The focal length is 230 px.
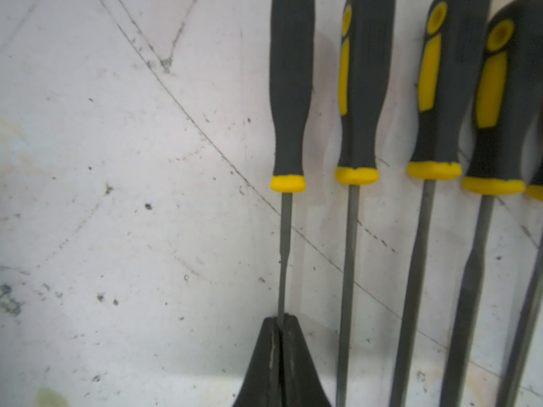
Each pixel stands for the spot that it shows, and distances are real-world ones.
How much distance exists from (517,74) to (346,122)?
57mm

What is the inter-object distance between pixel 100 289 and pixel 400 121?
140 millimetres

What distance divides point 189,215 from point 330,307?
0.07m

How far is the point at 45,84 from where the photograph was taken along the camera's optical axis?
0.09 m

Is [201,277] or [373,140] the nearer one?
[373,140]

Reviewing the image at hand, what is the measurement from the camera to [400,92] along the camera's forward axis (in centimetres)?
8.9

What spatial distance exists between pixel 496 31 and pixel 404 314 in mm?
106

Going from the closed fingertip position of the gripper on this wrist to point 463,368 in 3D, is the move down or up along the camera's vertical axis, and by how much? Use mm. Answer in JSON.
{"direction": "down", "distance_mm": 18}

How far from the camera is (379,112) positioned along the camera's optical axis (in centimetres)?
7.6

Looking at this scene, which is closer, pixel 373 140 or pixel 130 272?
pixel 373 140

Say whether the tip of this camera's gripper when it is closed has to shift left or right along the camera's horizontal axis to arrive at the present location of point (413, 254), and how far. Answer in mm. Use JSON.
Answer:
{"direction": "right", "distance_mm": 56}

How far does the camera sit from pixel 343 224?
0.09 meters

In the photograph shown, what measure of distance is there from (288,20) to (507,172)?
0.291 ft

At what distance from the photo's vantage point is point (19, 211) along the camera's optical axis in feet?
0.32

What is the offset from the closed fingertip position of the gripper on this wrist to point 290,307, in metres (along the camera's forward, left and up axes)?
(0.003, -0.005, 0.007)

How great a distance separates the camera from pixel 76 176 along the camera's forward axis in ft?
0.31

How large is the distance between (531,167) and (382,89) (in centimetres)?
7.6

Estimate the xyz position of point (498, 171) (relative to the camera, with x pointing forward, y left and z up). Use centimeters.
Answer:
(7.8, -8.1, 1.0)

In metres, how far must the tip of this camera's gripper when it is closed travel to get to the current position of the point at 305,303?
0.01

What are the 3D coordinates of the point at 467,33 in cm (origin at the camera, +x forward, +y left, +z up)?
(7.1, -6.4, 5.2)

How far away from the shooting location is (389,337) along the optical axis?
9.9 centimetres

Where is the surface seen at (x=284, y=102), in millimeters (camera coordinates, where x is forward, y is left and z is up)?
(74, -5, 31)

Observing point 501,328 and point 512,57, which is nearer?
point 512,57

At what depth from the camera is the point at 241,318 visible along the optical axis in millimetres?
99

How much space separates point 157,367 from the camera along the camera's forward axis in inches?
4.03
